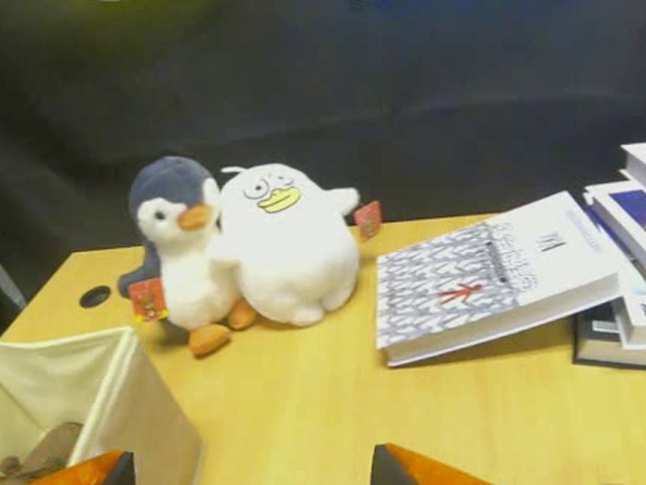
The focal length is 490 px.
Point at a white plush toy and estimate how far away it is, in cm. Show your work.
Position in the image: (288, 245)
Opposite edges: (222, 232), (359, 258)
Size in pixels = √((359 − 222)² + (258 − 232)²) = 139 px
Actual size ≈ 15.6 cm
Distance = focal length × actual size / size in pixels = 490 × 15.6 / 139 = 55.0 cm
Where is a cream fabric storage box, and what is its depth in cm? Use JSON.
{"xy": [9, 391], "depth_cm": 41.2}
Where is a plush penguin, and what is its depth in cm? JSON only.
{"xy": [175, 190], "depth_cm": 49.8}
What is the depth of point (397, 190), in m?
0.67
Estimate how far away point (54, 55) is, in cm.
68.8
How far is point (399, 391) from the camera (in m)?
0.43
